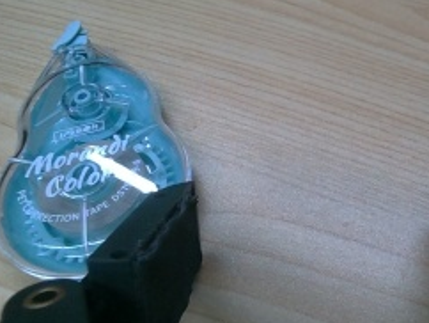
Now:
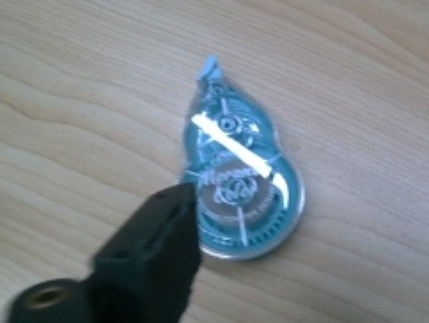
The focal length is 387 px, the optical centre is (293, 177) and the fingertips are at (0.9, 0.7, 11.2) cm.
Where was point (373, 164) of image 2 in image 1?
[296, 136]
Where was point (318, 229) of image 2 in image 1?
[219, 229]
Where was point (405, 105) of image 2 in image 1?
[337, 64]
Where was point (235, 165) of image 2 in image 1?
[84, 144]
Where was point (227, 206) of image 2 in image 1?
[65, 200]
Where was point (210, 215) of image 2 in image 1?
[34, 215]
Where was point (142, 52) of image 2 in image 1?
out of view
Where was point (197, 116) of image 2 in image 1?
[42, 90]
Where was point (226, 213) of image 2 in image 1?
[60, 211]
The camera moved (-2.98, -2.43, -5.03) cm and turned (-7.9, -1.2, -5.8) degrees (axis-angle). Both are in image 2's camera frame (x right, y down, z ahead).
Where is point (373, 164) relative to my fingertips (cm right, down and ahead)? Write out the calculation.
Same point in image 1: (296, 136)
Lens distortion: small
Corrected for the turn = (296, 136) rotated by (7.9, 1.2, 5.8) degrees = (311, 82)
Parallax in y = 82 − 164 = -82 px
Pixels from centre = 82 − 177 = -95 px
Depth = (focal length × move down − pixels from centre × move ahead) / parallax = (387 × (-2.43) − (-95) × (-5.03)) / (-82) = (-940.41 − 477.85) / (-82) = -1418.26 / (-82) = 17.3 cm
Right of the camera = (x − centre x) × depth / focal length = (373 − 293) × 17.3 / 387 = 3.6 cm
Down from the camera = (y − centre y) × depth / focal length = (164 − 177) × 17.3 / 387 = -0.6 cm
Offset = (right, down, depth) − fingertips = (3.6, -0.6, 17.3) − (0.9, 0.7, 11.2) = (2.7, -1.3, 6.1) cm
Would the fingertips close on that exact spot? no
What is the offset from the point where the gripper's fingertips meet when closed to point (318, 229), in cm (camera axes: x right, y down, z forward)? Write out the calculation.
Same point in image 1: (219, 229)
Lens distortion: small
Corrected for the turn = (219, 229) rotated by (7.9, 1.2, 5.8) degrees = (226, 168)
Parallax in x = 226 − 318 = -92 px
Pixels from centre = 226 − 293 = -67 px
Depth = (focal length × move right − pixels from centre × move ahead) / parallax = (387 × (-2.98) − (-67) × (-5.03)) / (-92) = (-1153.26 − 337.01) / (-92) = -1490.27 / (-92) = 16.2 cm
Right of the camera = (x − centre x) × depth / focal length = (318 − 293) × 16.2 / 387 = 1.0 cm
Down from the camera = (y − centre y) × depth / focal length = (229 − 177) × 16.2 / 387 = 2.2 cm
Offset = (right, down, depth) − fingertips = (1.0, 2.2, 16.2) − (0.9, 0.7, 11.2) = (0.1, 1.5, 5.0) cm
Would the fingertips close on that exact spot? no
